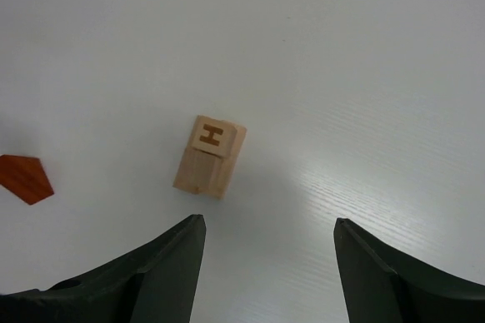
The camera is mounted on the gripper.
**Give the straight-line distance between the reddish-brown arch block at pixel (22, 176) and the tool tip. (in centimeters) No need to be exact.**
Roughly 29 cm

